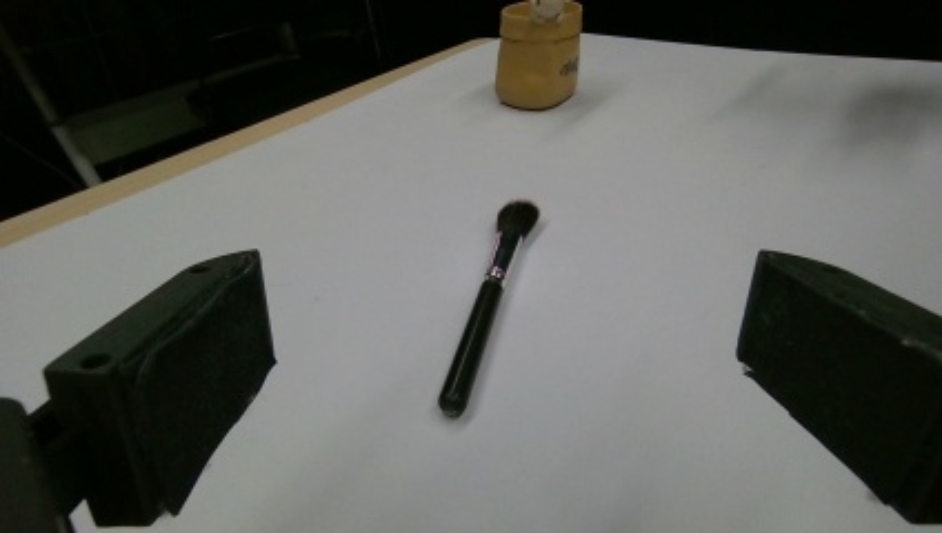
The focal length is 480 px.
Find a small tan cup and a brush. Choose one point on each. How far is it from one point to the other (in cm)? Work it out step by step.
Small tan cup: pixel (538, 58), depth ≈ 41.8 cm
Brush: pixel (518, 216), depth ≈ 28.4 cm
Gap across the image ≈ 15.4 cm
Depth gap = 41.8 - 28.4 = 13.4 cm
Total distance = √(gap across the image² + depth gap²) = √(15.4² + 13.4²) = 20.4 cm
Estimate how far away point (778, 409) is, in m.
0.188
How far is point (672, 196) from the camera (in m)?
0.316
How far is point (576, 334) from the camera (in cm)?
22.7
